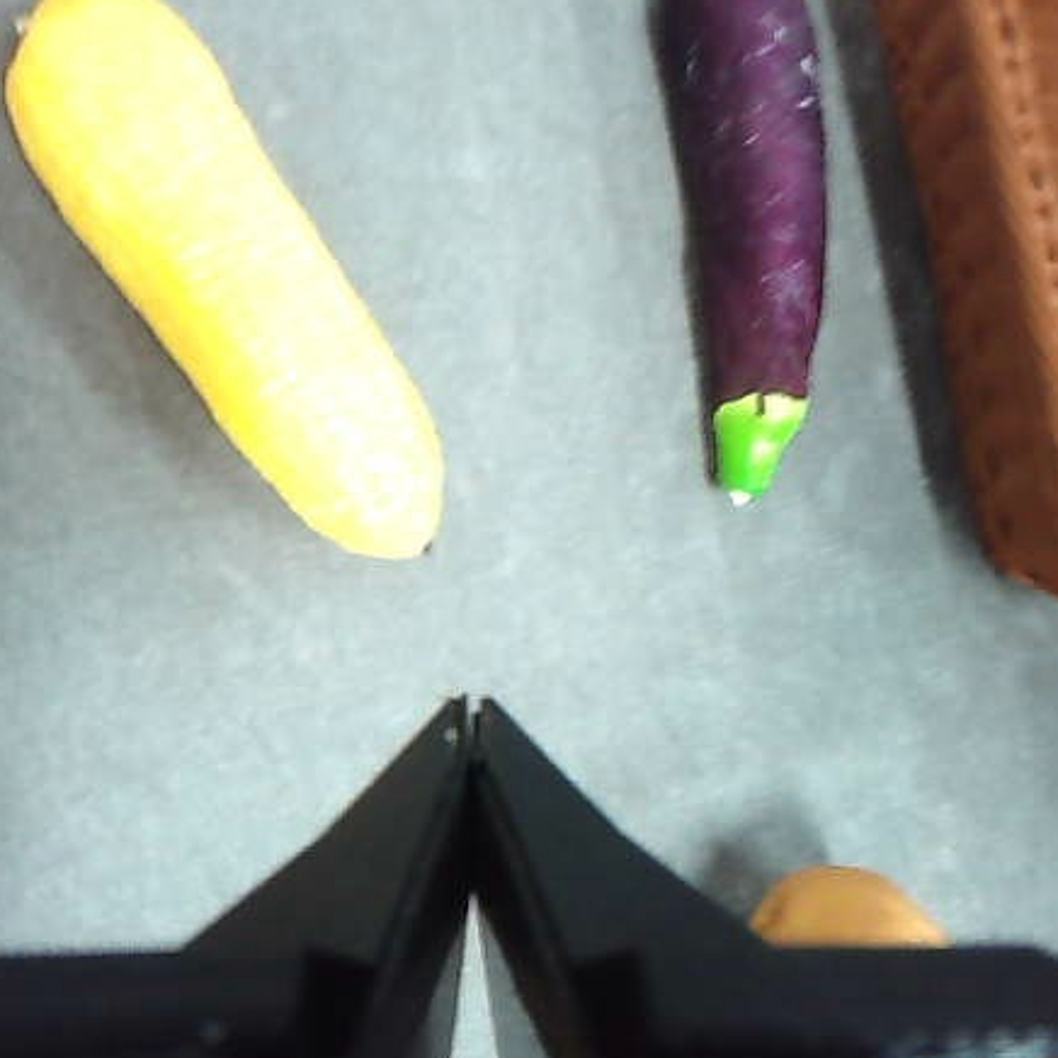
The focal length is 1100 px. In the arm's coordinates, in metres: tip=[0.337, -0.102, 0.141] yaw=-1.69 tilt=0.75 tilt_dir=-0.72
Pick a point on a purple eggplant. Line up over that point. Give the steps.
Purple eggplant: pixel (743, 173)
Spot straight below the gripper: (200, 760)
Error right in the image: about 0.139 m
Error up in the image: about 0.163 m
Image right, in the arm's axes = (cos(yaw), sin(yaw)) = (cos(-1.69), sin(-1.69)) = (-0.119, -0.993)
Image up, in the arm's axes = (-sin(yaw), cos(yaw)) = (0.993, -0.119)
Move = error right * image right + error up * image up = 0.139 * (-0.119, -0.993) + 0.163 * (0.993, -0.119) = (0.145, -0.157) m
New position = tip + move = (0.337, -0.102) + (0.145, -0.157) = (0.482, -0.259) m
Distance to move = sqrt(0.145^2 + (-0.157)^2) = 0.214 m
Lined up already (within 0.02 m)? 0.214 >= 0.02, so no
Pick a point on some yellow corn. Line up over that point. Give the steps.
Yellow corn: pixel (222, 270)
Spot straight below the gripper: (200, 760)
Error right in the image: about -0.010 m, ignoring height (the point only appears right of the landing spot because of the viewpoint)
Error up in the image: about 0.098 m
Image right, in the arm's axes = (cos(yaw), sin(yaw)) = (cos(-1.69), sin(-1.69)) = (-0.119, -0.993)
Image up, in the arm's axes = (-sin(yaw), cos(yaw)) = (0.993, -0.119)
Move = error right * image right + error up * image up = -0.010 * (-0.119, -0.993) + 0.098 * (0.993, -0.119) = (0.099, -0.002) m
New position = tip + move = (0.337, -0.102) + (0.099, -0.002) = (0.436, -0.104) m
Distance to move = sqrt(0.099^2 + (-0.002)^2) = 0.099 m
Lined up already (within 0.02 m)? 0.099 >= 0.02, so no
